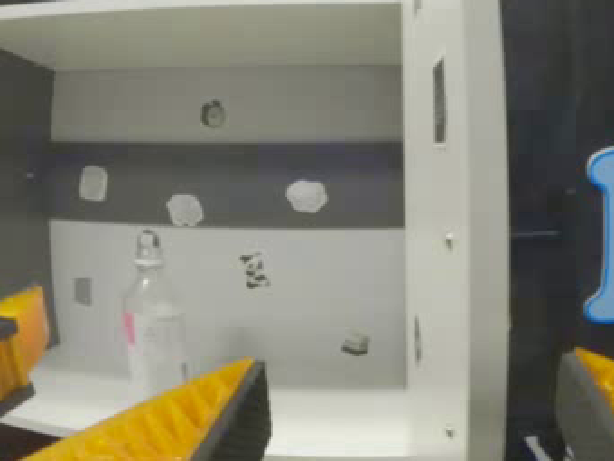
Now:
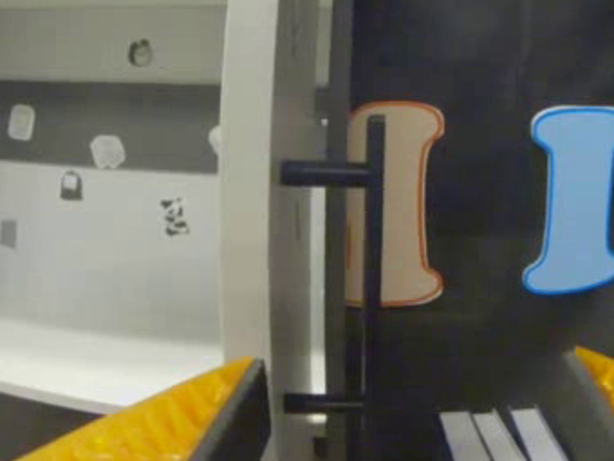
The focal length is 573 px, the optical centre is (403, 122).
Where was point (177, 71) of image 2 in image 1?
[252, 130]
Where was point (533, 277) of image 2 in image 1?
[594, 308]
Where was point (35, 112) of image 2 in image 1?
[107, 173]
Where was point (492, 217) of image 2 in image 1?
[554, 255]
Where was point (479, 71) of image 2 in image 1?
[536, 118]
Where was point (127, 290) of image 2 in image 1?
[208, 340]
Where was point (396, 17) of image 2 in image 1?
hidden
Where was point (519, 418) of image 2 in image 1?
hidden
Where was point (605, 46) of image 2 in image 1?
out of view
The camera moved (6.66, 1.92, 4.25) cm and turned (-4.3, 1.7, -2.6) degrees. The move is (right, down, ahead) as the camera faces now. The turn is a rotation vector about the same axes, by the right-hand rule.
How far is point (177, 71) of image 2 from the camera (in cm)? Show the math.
In image 1: (252, 130)
Lens distortion: too large to triangulate
Depth ≈ 68.7 cm
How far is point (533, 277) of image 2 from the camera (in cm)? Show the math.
In image 1: (594, 308)
Lens distortion: too large to triangulate
Depth ≈ 75.6 cm
